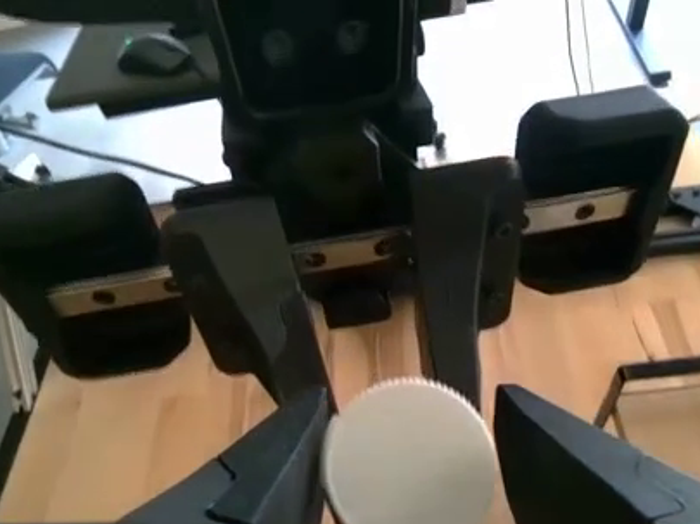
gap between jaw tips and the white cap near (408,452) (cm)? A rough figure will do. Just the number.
2

